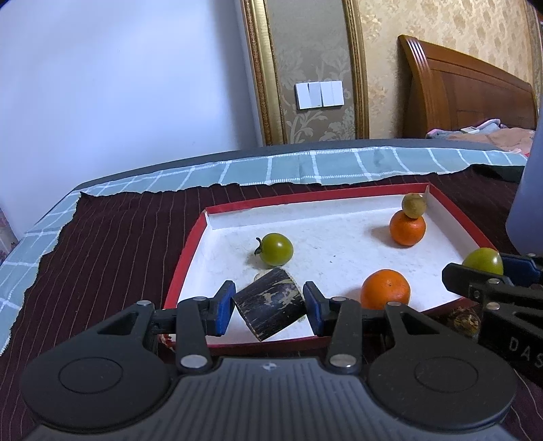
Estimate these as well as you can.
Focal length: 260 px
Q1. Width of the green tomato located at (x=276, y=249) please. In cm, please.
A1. Approximately 3.5 centimetres

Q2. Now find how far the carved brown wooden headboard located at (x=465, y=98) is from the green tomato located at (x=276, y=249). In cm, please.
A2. Approximately 127.8 centimetres

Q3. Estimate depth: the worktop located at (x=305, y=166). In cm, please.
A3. Approximately 48.3 centimetres

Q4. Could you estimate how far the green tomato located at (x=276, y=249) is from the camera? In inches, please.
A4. Approximately 9.9 inches

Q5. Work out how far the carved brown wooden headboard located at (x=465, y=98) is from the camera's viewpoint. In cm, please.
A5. Approximately 83.6 centimetres

